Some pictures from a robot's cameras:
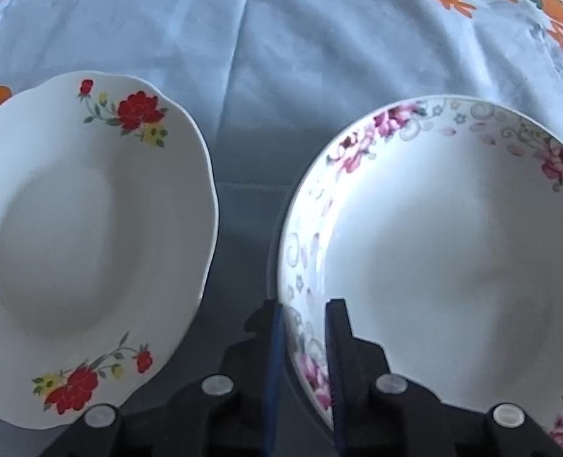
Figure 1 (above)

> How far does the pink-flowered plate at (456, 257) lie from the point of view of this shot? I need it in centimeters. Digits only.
16.6
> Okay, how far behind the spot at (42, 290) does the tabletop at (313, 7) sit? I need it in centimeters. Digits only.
6.7
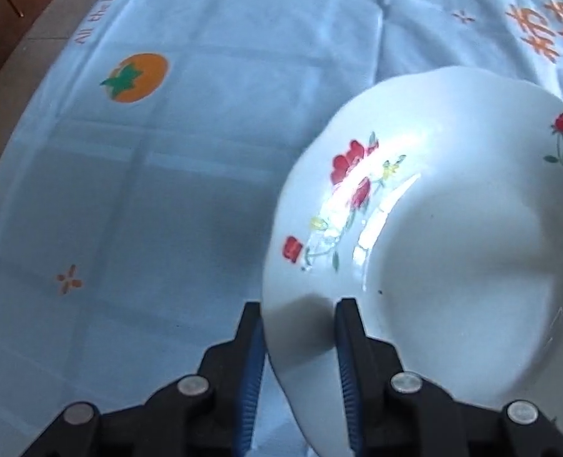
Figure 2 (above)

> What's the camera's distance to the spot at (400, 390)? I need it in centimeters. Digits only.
7.3
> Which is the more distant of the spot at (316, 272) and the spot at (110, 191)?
spot at (110, 191)
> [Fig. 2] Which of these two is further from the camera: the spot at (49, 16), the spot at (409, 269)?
spot at (49, 16)
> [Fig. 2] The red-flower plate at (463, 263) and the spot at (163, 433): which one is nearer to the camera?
spot at (163, 433)
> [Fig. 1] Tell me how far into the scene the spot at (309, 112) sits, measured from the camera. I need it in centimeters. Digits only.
20.4
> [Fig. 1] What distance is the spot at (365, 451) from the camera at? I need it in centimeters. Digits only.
6.4
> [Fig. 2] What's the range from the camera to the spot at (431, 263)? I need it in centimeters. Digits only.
14.5
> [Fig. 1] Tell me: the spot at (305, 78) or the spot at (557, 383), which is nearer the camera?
spot at (557, 383)
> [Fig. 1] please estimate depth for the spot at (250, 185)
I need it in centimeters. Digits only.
18.9
